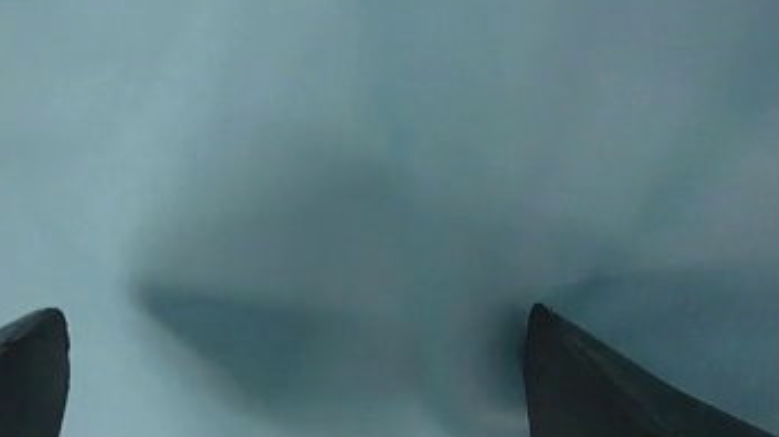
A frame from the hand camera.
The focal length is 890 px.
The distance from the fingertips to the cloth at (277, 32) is 2.0 inches.
